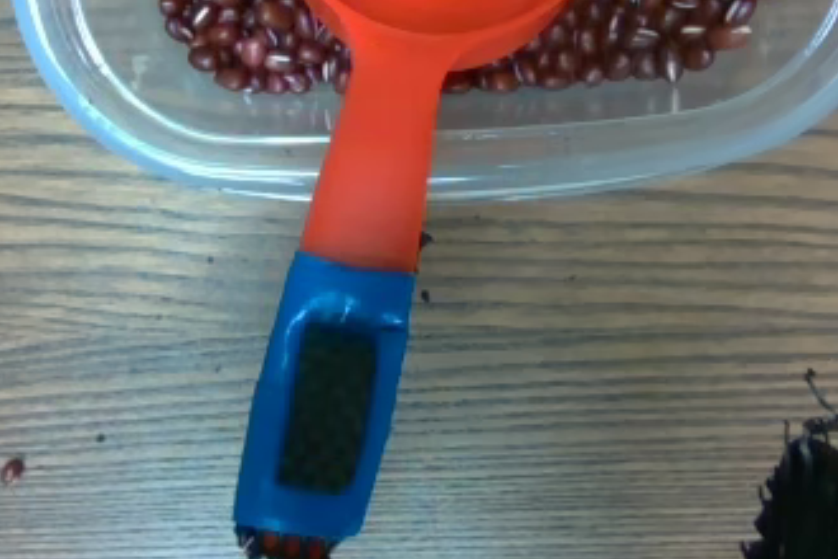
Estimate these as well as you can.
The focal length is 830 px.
the bowl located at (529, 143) lateral displacement relative to the gripper = Right: 2.8 centimeters.
fingers-to-bowl vertical offset, tool frame = Up: 1.3 centimeters.
the bowl distance along gripper axis = 7.0 centimeters.
